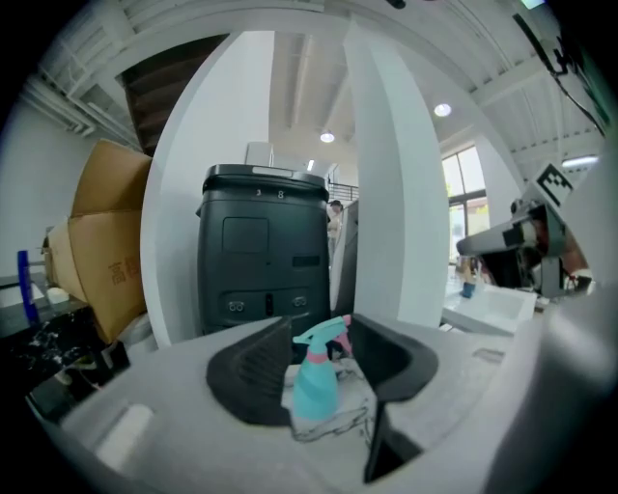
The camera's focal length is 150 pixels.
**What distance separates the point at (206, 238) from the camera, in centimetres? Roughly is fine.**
44 cm

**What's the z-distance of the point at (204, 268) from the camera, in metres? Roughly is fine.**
0.43 m

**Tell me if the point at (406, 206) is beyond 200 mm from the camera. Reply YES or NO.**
YES

